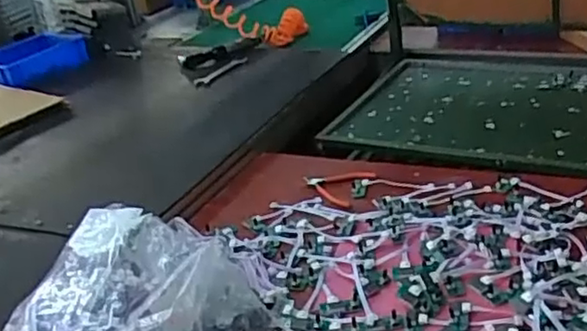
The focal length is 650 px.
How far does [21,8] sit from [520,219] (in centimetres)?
174.2

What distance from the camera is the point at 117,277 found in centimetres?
89.3

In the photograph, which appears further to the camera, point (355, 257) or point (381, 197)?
point (381, 197)

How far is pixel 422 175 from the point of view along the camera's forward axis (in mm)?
1201

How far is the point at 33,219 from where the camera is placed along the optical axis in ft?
3.85

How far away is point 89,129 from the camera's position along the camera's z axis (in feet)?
5.13

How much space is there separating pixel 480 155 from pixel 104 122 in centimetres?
87.3

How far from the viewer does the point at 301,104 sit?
5.038 feet

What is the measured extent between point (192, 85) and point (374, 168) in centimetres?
64.1

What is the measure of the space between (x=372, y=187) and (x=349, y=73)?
0.67m

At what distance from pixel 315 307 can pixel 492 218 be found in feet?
1.09

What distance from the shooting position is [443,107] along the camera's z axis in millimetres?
1521

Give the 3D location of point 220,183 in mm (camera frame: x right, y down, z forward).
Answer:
(-143, 36, 1302)

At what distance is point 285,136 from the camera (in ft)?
4.64

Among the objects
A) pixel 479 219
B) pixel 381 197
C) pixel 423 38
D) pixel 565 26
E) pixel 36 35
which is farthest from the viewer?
pixel 36 35

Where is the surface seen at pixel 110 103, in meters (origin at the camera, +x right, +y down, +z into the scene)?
(-0.447, -0.151, 1.635)

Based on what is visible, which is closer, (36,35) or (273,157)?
(273,157)

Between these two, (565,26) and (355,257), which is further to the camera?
(565,26)

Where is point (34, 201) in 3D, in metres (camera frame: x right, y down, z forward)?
(-0.474, 0.067, 1.233)

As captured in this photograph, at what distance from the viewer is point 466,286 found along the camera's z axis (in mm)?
889

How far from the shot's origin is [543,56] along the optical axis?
1.66m

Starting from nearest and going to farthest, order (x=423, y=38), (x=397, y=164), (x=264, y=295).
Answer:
(x=264, y=295) < (x=397, y=164) < (x=423, y=38)

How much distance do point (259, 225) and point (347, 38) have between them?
37.22 inches
